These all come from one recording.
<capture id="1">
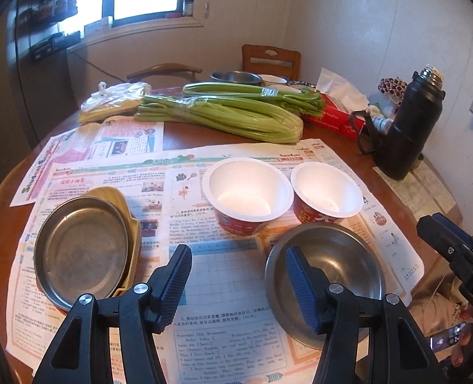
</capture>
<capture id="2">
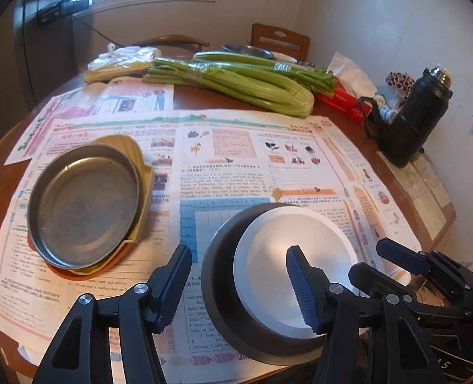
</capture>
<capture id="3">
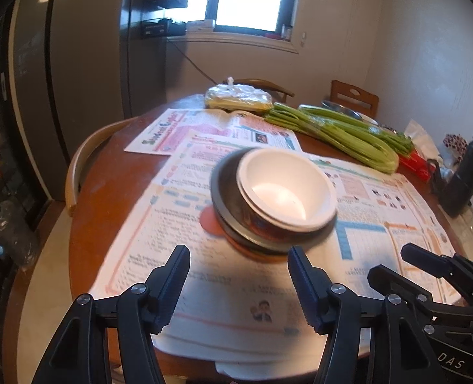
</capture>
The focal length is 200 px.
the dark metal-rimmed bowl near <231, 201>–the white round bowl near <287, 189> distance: 9 centimetres
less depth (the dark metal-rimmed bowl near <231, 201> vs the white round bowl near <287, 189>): the dark metal-rimmed bowl
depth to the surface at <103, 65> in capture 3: 59 centimetres
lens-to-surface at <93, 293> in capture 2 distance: 14 centimetres
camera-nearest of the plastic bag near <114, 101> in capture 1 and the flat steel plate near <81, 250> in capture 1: the flat steel plate
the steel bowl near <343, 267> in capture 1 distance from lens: 22 centimetres
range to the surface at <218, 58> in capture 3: 117 centimetres
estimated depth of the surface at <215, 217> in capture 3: 23 centimetres
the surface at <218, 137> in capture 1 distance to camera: 41 centimetres
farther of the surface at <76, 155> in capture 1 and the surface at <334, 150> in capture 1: the surface at <334, 150> in capture 1
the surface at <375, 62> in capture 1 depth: 63 centimetres
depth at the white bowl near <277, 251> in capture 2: 18 centimetres
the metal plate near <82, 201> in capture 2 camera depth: 17 centimetres
